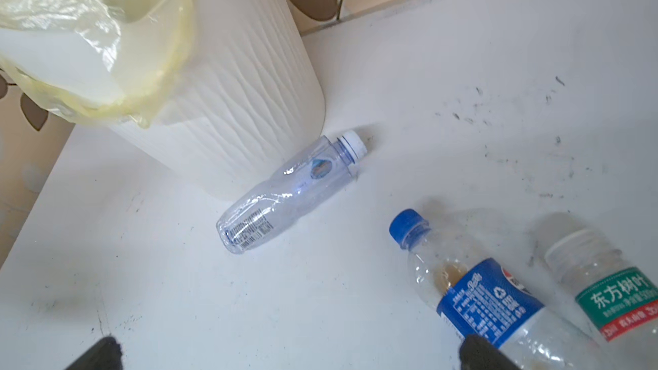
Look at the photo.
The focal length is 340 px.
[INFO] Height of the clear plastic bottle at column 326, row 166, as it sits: 2.2 in.
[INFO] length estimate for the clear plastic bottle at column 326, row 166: 7.1 in.
